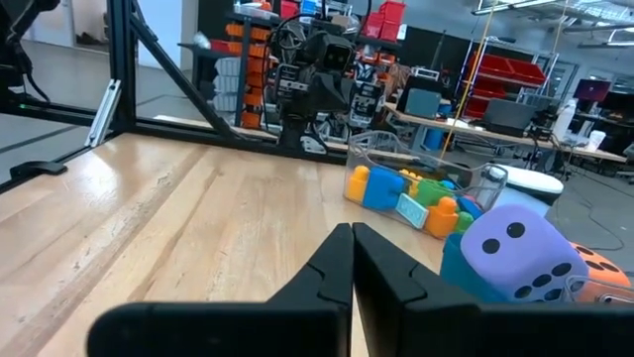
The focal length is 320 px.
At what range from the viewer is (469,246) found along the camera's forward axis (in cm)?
32.6

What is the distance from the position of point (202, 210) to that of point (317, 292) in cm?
42.3

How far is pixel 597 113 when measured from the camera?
470.0 cm

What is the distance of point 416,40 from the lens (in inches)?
175.69

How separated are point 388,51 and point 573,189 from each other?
3.484 meters

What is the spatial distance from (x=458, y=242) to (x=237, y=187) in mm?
348

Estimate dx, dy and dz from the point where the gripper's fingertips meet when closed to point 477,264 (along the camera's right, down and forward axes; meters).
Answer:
(0.144, 0.064, 0.199)

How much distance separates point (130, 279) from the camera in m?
0.308

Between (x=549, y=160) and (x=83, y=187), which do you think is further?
(x=549, y=160)

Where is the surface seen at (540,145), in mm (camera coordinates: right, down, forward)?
(1629, -252, 2328)

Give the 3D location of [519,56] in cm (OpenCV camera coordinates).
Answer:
(296.9, -182.6, 467.7)

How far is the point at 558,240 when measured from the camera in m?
0.276

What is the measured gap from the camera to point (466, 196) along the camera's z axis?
1.811ft

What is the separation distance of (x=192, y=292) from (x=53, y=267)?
0.441 ft

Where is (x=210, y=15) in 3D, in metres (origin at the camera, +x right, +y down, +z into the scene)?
(-1.254, -1.898, 3.668)

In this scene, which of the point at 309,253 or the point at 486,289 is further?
the point at 309,253

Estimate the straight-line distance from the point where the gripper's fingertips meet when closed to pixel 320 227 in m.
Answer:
0.363

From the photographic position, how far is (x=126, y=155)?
0.572m

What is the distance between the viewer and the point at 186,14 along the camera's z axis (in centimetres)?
438.2

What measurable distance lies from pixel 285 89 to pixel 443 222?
329mm

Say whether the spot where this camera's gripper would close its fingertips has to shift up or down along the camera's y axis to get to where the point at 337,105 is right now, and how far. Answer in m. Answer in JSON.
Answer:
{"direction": "up", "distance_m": 0.134}

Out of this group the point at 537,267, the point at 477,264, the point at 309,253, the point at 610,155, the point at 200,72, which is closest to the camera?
the point at 537,267

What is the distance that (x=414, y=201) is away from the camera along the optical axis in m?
0.526

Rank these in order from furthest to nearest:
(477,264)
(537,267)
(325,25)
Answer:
(325,25) → (477,264) → (537,267)

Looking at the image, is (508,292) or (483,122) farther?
(483,122)

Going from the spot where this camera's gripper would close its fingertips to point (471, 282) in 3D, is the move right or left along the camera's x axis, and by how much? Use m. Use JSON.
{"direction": "right", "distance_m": 0.140}

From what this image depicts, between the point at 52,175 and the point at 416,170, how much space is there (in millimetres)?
688
